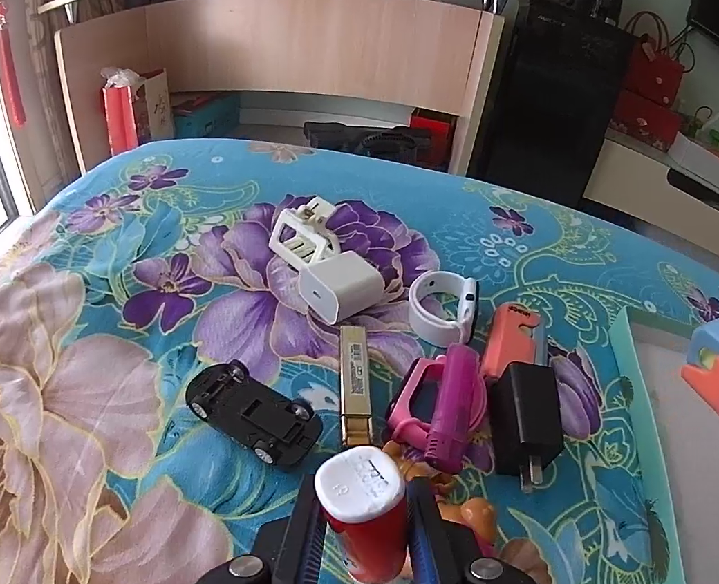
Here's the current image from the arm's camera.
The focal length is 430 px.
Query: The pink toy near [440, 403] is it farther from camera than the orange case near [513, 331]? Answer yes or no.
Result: No
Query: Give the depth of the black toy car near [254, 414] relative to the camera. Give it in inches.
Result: About 7.6 in
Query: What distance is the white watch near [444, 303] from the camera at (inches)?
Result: About 12.0 in
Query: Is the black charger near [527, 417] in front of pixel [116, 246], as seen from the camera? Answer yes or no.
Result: Yes
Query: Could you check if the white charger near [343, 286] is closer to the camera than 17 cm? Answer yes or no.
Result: No
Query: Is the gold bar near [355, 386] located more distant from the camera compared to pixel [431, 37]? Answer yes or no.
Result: No
